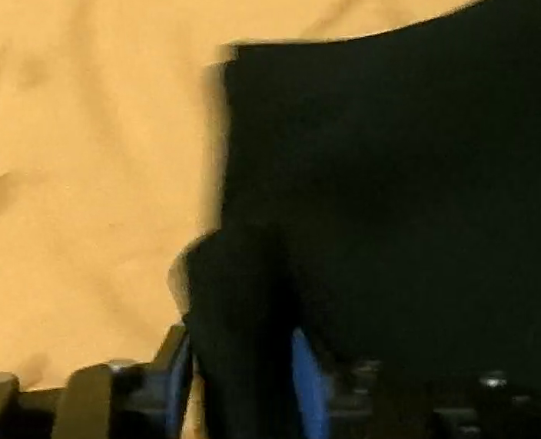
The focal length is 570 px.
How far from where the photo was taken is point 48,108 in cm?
30.3

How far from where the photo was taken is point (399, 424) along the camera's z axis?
0.258 ft

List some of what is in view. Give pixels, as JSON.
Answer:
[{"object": "black garment", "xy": [519, 164]}]

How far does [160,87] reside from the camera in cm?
26.9

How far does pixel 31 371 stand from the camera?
0.253 m

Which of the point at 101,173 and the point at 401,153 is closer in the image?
the point at 401,153

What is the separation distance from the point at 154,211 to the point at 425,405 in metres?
0.181

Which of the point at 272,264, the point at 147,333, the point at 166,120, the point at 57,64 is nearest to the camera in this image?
the point at 272,264

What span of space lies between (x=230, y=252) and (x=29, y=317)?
172 mm

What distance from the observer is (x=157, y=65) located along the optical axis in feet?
0.902

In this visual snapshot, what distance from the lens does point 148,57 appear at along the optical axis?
279 millimetres

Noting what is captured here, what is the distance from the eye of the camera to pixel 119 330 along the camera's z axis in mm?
233

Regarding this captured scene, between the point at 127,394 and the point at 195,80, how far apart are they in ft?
0.634

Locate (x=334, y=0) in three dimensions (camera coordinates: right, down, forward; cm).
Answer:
(3.0, -9.8, 24.5)

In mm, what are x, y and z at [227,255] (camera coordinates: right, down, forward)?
(-11, 9, 139)

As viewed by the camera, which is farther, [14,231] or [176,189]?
[14,231]

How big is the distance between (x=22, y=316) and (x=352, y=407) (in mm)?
226

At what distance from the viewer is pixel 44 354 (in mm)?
252
